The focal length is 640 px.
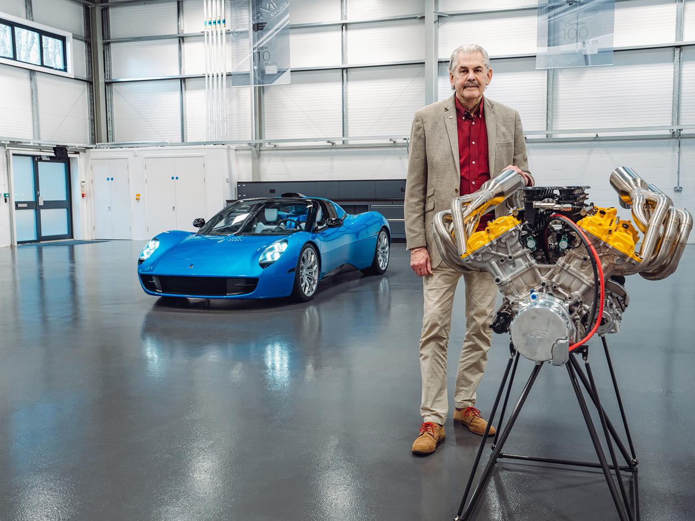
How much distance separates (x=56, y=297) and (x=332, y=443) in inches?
203

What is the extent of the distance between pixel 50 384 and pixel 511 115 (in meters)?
2.87

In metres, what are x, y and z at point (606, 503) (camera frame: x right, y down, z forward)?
(0.87, 0.82, 2.15)

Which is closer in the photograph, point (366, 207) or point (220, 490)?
point (220, 490)

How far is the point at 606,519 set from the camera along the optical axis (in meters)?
2.04

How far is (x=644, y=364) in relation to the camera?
3.86m

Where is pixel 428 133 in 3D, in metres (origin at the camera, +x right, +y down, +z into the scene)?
(0.34, -0.53, 2.67)

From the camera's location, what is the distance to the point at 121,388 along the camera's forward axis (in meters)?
3.56

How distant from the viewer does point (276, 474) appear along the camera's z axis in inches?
95.1

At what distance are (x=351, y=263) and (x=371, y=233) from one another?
593 mm

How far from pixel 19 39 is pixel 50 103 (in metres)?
1.62

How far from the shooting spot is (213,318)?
5543 millimetres

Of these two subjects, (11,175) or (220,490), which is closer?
(220,490)

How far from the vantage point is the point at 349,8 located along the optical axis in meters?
15.6

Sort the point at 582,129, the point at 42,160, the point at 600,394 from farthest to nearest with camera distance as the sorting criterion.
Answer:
the point at 42,160 → the point at 582,129 → the point at 600,394

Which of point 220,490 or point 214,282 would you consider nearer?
point 220,490

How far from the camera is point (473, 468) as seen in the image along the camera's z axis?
2.08 meters

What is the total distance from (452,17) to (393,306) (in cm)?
1087

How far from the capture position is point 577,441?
2680mm

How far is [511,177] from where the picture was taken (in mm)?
2040

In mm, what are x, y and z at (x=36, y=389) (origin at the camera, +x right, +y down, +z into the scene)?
(-1711, 709, 3560)

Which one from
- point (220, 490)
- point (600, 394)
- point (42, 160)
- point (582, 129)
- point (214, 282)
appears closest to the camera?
point (220, 490)

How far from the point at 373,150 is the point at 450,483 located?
44.7ft
